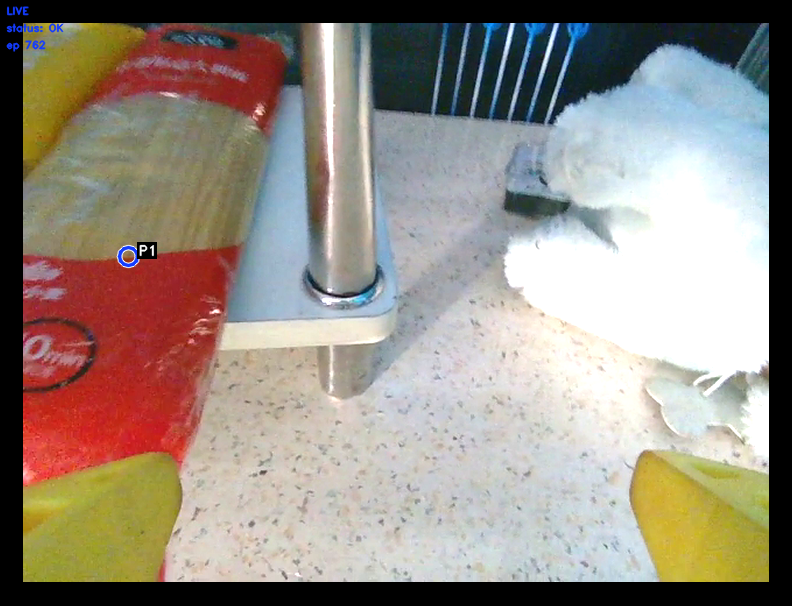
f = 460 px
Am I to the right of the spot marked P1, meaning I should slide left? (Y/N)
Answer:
Y
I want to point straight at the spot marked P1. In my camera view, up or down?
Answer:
up
